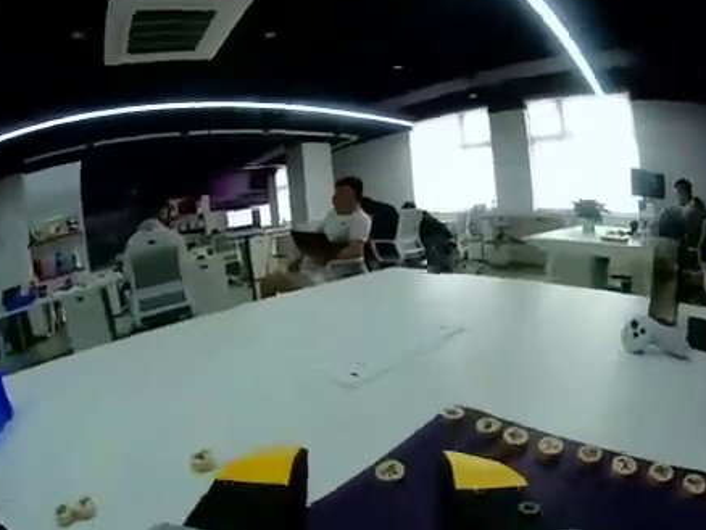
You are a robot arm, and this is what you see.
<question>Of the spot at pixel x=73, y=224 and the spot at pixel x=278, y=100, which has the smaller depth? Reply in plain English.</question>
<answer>That's the spot at pixel x=73, y=224.</answer>
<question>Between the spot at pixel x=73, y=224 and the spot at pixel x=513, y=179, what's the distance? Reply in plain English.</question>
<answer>I get 18.5 feet.</answer>
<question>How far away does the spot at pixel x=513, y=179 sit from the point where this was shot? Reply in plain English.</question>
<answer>Roughly 14.8 feet from the viewpoint.</answer>
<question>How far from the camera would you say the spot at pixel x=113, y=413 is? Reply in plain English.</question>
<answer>Estimated at 1.3 feet.</answer>
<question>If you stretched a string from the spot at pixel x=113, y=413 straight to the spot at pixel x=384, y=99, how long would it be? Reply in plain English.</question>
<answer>16.9 feet</answer>
